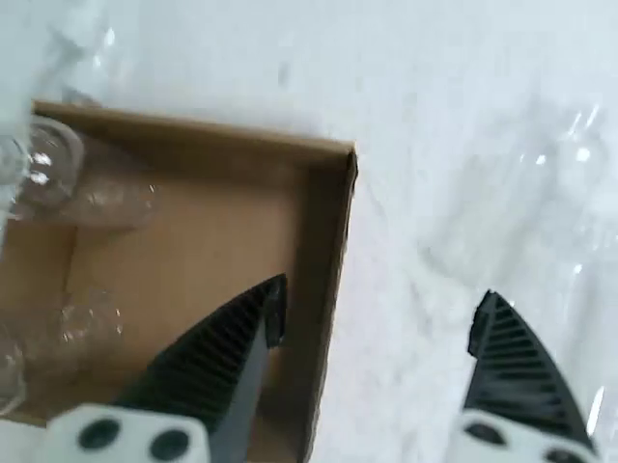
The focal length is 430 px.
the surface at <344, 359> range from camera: 0.246 m
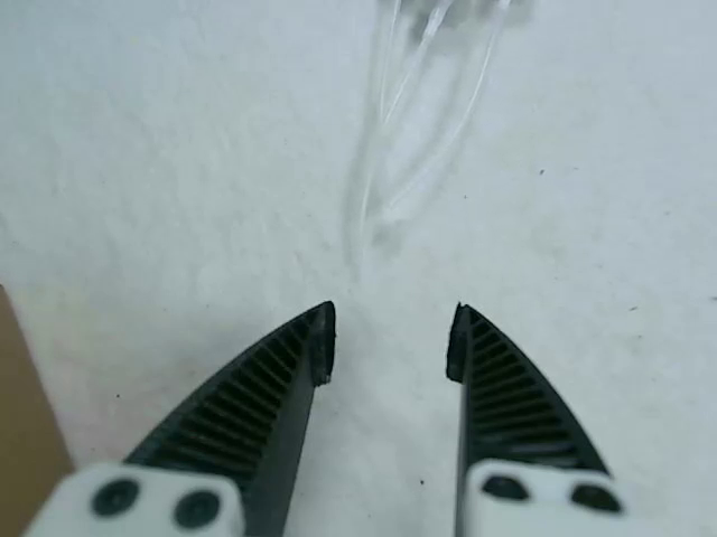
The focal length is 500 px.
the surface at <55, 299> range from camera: 0.196 m
